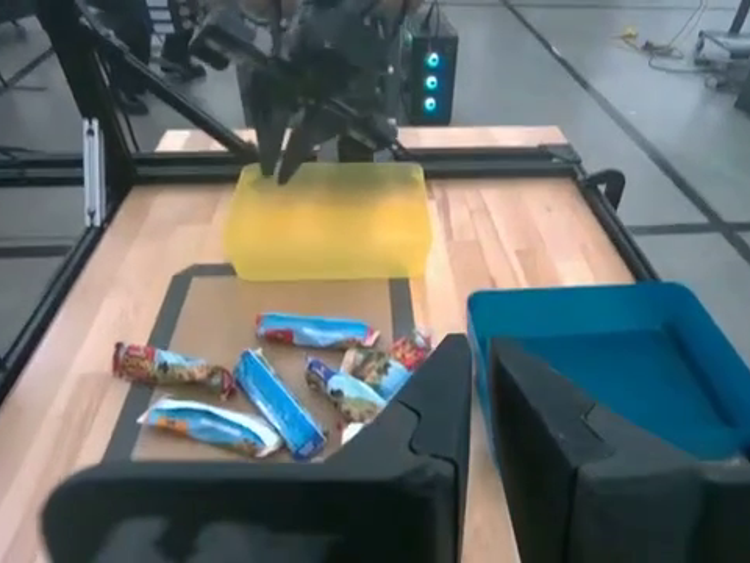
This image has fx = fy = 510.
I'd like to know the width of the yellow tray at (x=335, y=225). 25.6 cm
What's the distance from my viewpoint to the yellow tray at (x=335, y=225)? 67.0 cm
